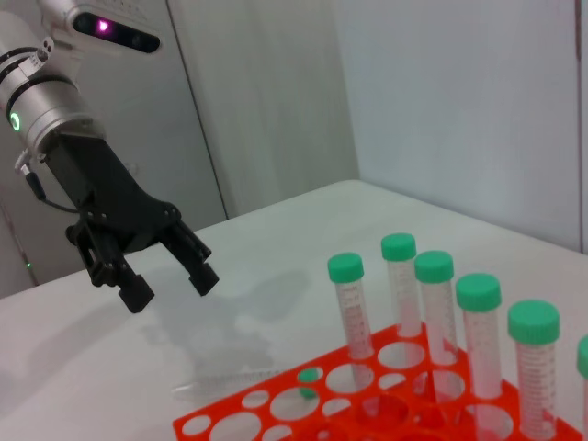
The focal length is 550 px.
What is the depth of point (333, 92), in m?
1.204
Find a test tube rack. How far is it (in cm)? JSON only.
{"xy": [405, 411], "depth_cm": 32.6}
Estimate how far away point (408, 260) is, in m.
0.339
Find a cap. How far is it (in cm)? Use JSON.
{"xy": [534, 319], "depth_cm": 23.4}
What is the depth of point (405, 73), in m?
0.715
